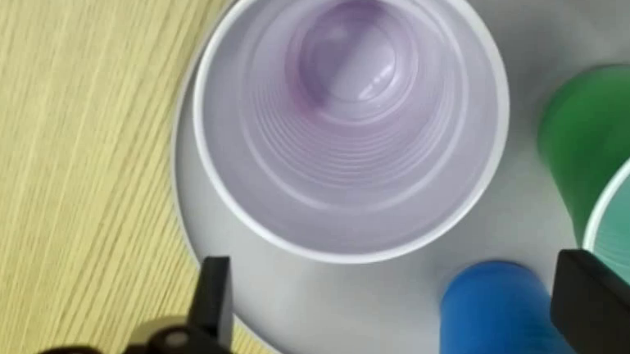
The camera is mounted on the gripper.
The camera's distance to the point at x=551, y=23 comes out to 28.5 centimeters.
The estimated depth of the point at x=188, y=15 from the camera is 29.7 centimeters.
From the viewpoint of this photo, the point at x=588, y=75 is 28.2 centimeters away.
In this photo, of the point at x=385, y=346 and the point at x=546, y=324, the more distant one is the point at x=385, y=346.
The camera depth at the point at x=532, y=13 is 28.4 centimeters.
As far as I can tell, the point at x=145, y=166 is 32.6 centimeters from the camera.
